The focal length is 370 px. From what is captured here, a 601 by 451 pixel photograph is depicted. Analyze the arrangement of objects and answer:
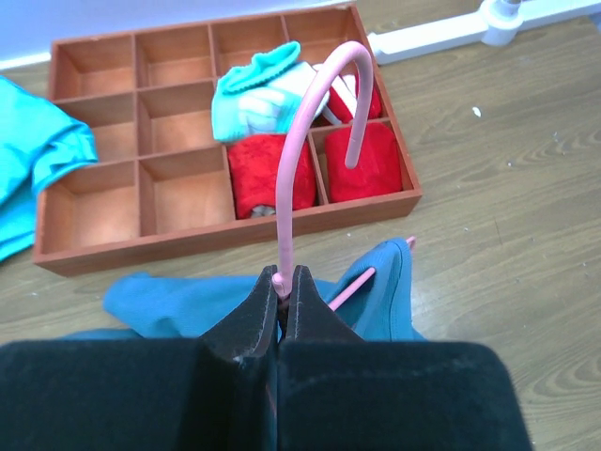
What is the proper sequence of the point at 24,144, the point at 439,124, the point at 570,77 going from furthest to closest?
the point at 570,77
the point at 439,124
the point at 24,144

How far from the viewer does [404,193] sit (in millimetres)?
339

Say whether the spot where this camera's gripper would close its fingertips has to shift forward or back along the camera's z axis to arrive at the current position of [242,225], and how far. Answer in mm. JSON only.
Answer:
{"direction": "forward", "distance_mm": 175}

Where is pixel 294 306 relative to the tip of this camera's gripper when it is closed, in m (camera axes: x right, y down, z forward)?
(0.004, 0.002, -0.050)

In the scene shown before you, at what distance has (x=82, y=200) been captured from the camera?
379 mm

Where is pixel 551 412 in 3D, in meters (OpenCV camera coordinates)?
(0.216, 0.160, 0.316)

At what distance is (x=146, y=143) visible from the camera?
1.265ft

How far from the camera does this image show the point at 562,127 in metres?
0.430

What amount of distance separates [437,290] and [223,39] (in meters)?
0.372

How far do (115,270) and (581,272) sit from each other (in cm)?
46.1

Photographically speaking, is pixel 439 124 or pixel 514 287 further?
pixel 439 124

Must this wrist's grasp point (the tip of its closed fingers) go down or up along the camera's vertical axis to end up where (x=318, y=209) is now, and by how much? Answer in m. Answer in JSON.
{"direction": "up", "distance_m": 0.035}

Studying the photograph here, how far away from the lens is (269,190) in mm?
315

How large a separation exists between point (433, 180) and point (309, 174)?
145mm

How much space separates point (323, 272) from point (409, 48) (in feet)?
0.979

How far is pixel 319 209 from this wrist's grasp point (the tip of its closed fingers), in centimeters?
18.7

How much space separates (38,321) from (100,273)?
67 mm

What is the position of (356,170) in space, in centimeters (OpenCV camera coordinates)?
(5.0, -5.4, 34.9)

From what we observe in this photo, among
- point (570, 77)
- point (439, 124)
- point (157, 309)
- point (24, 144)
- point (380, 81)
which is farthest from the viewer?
point (570, 77)

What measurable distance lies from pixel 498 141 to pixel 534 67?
0.442 ft

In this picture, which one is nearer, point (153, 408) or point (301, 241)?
point (153, 408)

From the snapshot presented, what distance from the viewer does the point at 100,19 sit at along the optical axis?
0.434 meters

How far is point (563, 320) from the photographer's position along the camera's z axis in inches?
13.59

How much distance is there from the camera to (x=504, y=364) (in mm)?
330

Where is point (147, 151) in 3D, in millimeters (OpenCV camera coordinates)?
(-162, -79, 384)

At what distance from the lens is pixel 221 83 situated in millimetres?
362

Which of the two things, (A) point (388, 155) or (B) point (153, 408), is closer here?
(B) point (153, 408)
